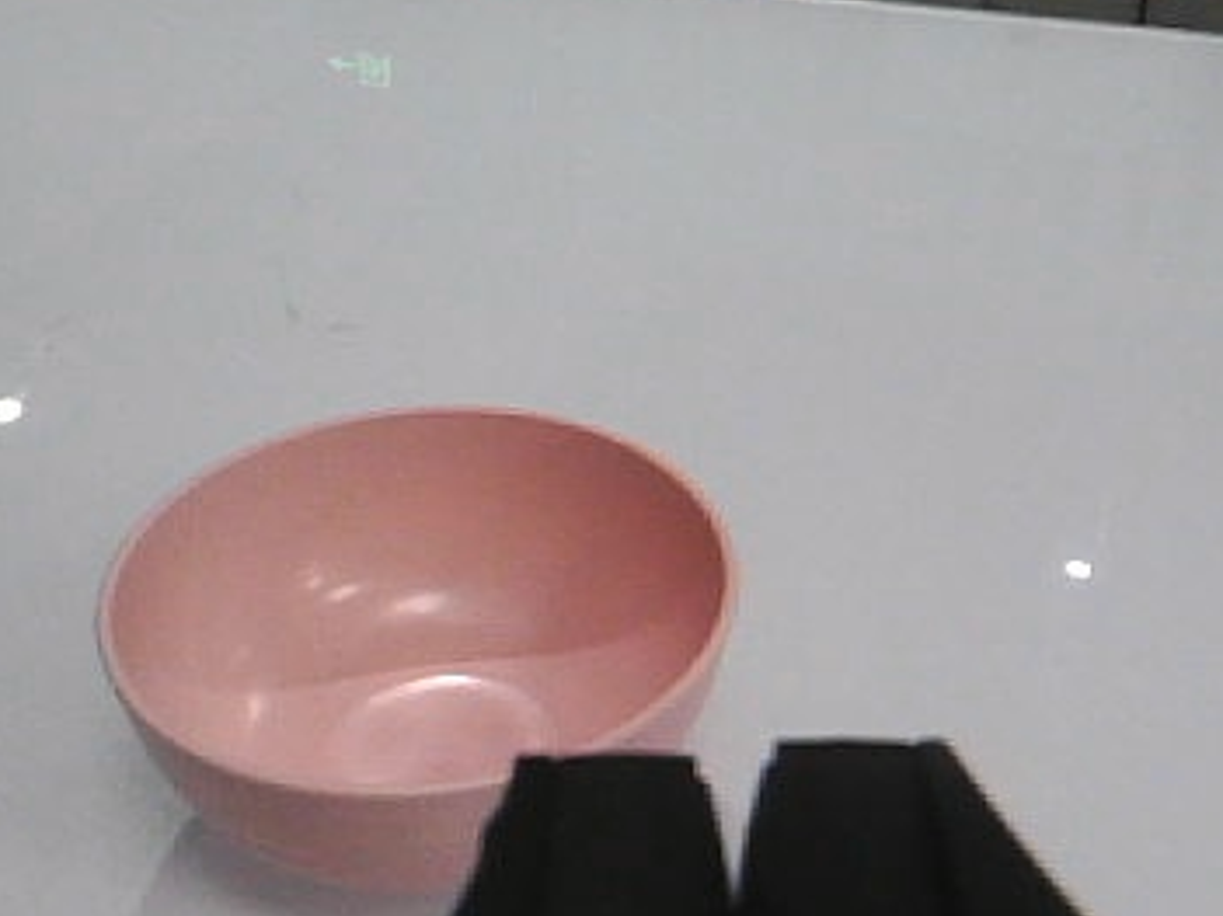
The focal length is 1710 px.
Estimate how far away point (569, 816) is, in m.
0.11
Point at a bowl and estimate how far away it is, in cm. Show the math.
Location: (381, 607)
Edge pixels: (170, 777), (671, 467)
Apparent size = √((671 − 170)² + (777 − 467)²) = 589 px
Real size ≈ 13.2 cm
Depth = focal length × real size ÷ apparent size = 1710 × 13.2 ÷ 589 = 38.3 cm
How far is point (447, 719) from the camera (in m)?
0.40
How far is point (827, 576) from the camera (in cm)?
46.7
